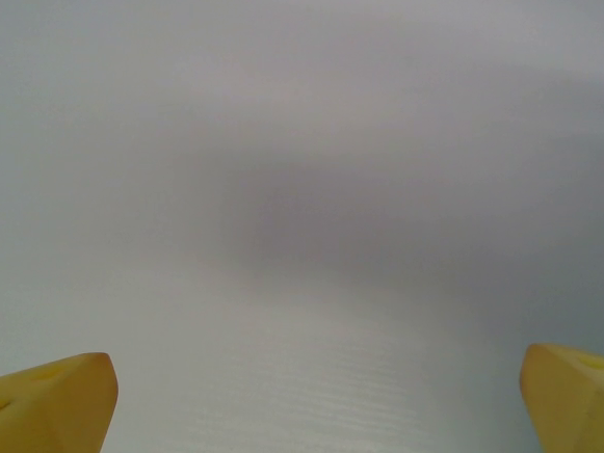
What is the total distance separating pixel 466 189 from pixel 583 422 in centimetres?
20.6

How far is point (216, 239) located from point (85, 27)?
7.08 inches

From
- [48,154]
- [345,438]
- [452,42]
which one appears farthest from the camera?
[452,42]

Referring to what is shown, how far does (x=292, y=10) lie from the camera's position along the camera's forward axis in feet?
0.96

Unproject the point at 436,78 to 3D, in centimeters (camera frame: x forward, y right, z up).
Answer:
(28.6, 9.5, 10.5)

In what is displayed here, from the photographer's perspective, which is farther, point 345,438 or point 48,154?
point 48,154

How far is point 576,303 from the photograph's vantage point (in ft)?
0.81

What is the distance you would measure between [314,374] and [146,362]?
0.301ft

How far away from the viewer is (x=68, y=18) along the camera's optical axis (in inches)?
10.98

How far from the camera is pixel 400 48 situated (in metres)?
0.29

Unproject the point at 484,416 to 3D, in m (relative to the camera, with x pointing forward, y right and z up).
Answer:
(0.225, 0.101, -0.105)

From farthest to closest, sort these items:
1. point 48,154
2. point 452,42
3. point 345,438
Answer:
point 452,42 → point 48,154 → point 345,438

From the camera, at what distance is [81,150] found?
25.3 centimetres

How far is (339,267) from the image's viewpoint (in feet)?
0.80

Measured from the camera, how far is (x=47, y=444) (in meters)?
0.07

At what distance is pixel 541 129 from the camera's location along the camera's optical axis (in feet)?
0.92

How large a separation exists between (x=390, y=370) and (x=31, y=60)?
11.87 inches

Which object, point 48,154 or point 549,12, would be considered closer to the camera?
point 48,154

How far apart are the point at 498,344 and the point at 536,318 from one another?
0.03 meters

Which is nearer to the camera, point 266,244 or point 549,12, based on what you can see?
point 266,244

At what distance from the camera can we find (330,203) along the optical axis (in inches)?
9.99

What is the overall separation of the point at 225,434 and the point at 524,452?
162mm

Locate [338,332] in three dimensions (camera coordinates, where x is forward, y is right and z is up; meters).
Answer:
(0.232, 0.021, -0.060)
